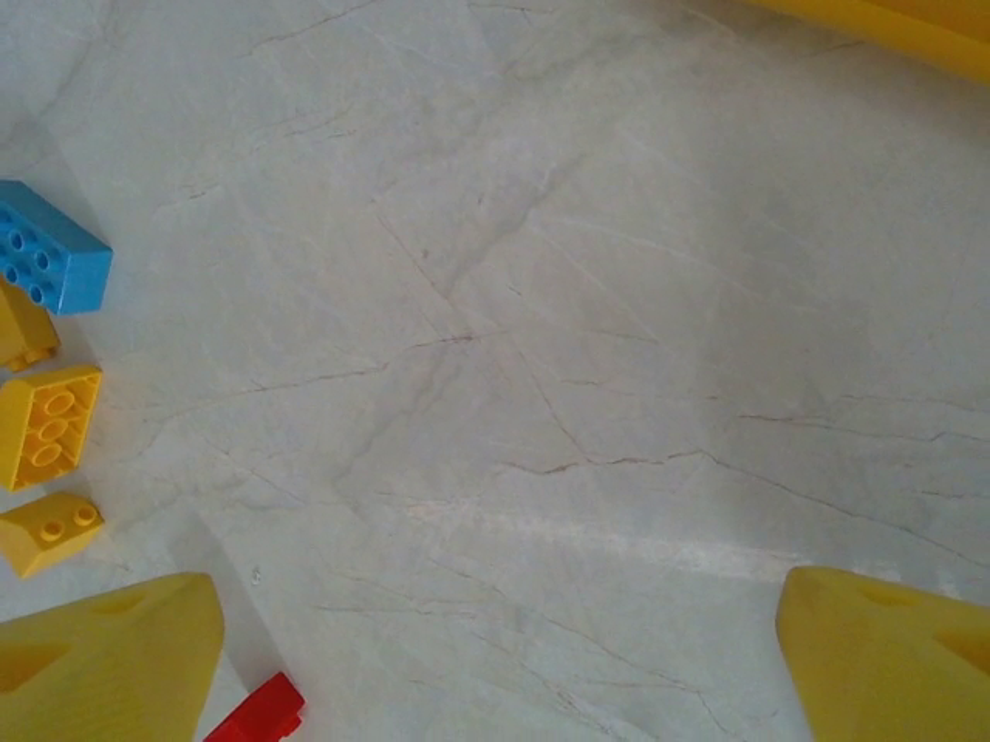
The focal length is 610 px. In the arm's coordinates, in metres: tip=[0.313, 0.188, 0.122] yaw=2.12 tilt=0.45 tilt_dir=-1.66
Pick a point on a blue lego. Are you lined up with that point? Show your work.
Blue lego: pixel (53, 258)
Spot straight below the gripper: (621, 419)
Gap right in the picture: about -0.226 m
Gap up in the picture: about 0.055 m
Picture right, in the arm's axes = (cos(yaw), sin(yaw)) = (cos(2.12), sin(2.12)) = (-0.522, 0.853)
Picture up, in the arm's axes = (-sin(yaw), cos(yaw)) = (-0.853, -0.522)
Move = gap right * picture right + gap up * picture up = -0.226 * (-0.522, 0.853) + 0.055 * (-0.853, -0.522) = (0.071, -0.221) m
Target = tip + move = (0.313, 0.188) + (0.071, -0.221) = (0.384, -0.033) m
Length of the move = sqrt(0.071^2 + (-0.221)^2) = 0.232 m
Lined up (within 0.02 m)? 0.232 >= 0.02, so no
